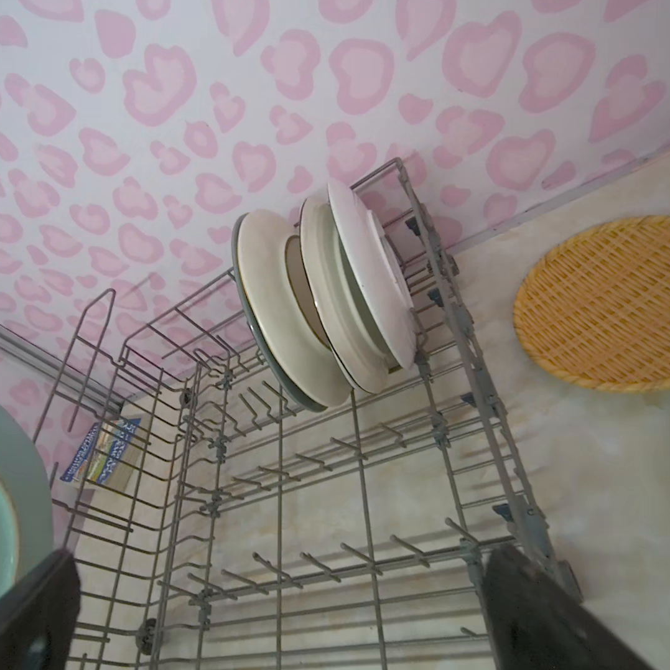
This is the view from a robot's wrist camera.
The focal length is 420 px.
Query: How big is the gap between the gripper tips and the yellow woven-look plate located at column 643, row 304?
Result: 44.1 cm.
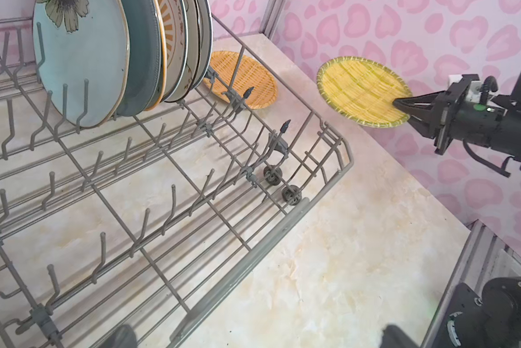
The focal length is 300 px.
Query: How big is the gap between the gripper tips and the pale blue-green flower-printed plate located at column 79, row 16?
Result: 44.2 cm.
